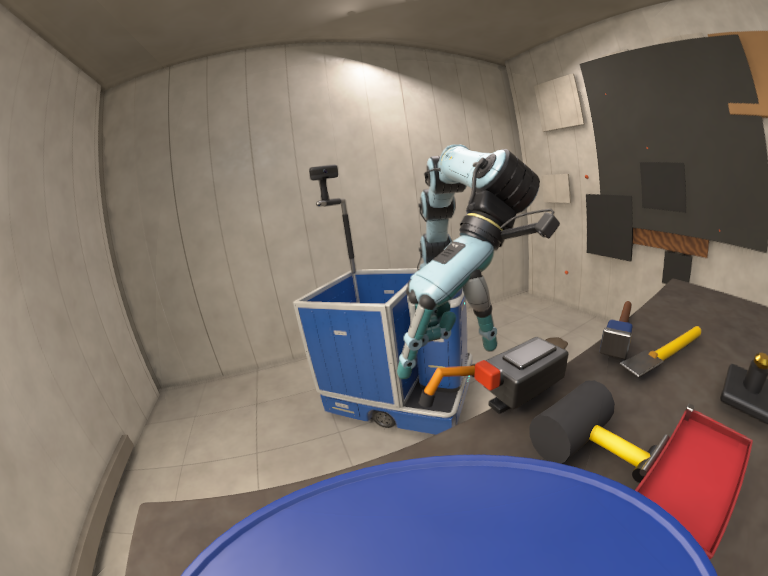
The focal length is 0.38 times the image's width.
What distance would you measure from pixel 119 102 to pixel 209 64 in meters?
0.767

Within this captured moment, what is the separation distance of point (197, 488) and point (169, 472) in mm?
244

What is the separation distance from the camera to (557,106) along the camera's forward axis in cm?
179.9

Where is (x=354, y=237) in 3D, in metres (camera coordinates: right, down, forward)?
(-0.219, -0.375, 2.127)

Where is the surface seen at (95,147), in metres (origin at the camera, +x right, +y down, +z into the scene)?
(-1.997, -0.973, 1.121)

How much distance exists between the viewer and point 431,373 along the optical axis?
4.191 ft

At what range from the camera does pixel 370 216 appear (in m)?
2.134

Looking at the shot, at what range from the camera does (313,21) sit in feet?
4.408

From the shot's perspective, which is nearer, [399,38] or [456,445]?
[456,445]

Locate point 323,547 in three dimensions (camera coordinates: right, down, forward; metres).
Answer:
(-0.026, 0.110, 0.086)

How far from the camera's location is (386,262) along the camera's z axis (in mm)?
2265

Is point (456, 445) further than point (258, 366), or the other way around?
point (258, 366)

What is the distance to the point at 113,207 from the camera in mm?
1391

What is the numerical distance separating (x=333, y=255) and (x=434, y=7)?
1.985m

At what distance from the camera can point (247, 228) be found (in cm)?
183.1

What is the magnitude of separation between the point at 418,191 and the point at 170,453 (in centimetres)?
250.4

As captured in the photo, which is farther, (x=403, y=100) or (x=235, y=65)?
(x=403, y=100)

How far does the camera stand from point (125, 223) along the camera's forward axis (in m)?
1.461

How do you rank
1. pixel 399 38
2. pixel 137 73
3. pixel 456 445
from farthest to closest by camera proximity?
pixel 399 38, pixel 137 73, pixel 456 445

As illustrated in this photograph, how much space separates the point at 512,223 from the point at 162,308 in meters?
2.254

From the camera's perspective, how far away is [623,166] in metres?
1.439

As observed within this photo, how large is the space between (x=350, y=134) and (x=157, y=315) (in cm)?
197.0

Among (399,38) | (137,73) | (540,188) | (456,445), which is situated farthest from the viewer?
(540,188)
